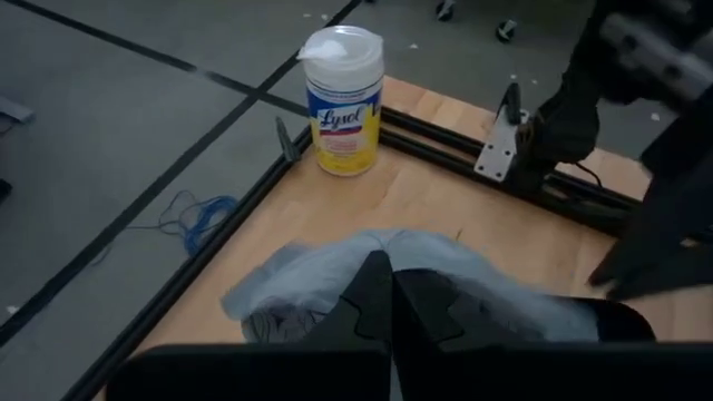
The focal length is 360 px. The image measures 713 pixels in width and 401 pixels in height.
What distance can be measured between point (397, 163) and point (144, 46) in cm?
252.9

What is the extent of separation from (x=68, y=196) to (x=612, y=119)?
2.86 metres

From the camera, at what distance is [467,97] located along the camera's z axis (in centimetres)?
208.1

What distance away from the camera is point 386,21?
256.7 centimetres

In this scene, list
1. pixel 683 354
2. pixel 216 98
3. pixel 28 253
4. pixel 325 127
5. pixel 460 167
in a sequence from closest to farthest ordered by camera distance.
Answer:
pixel 683 354, pixel 325 127, pixel 460 167, pixel 28 253, pixel 216 98

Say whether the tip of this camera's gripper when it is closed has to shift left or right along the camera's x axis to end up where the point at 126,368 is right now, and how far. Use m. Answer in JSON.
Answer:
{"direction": "left", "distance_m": 0.033}

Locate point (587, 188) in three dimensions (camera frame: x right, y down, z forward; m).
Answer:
(0.370, -0.024, 0.577)

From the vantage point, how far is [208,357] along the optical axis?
34 millimetres

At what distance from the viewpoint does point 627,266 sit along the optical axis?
211mm

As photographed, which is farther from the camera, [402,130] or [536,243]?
[402,130]

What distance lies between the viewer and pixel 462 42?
241.0 cm

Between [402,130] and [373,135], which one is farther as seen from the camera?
[402,130]

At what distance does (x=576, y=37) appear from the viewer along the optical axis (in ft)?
8.09

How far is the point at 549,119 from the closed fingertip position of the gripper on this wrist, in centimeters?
45.7

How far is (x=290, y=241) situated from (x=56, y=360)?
130.6 centimetres

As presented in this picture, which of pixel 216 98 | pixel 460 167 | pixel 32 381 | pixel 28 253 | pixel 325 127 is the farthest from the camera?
pixel 216 98

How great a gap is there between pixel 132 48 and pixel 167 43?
9.09 inches

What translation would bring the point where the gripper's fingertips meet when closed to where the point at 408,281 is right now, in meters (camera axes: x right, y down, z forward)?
(0.001, -0.001, -0.027)

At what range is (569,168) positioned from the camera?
24.55 inches

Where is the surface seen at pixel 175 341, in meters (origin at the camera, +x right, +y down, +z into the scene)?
(-0.237, 0.178, 0.461)

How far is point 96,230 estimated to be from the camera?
1581 millimetres

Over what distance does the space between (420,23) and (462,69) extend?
1.877 feet

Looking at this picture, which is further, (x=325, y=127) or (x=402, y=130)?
(x=402, y=130)

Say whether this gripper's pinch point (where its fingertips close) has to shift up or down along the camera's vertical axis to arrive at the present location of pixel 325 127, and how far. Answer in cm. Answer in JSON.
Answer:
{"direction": "up", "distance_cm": 13.0}

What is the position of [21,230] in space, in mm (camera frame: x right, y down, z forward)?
(-1490, 117, 1576)

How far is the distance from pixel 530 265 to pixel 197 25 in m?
2.83

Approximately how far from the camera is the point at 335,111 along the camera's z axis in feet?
1.63
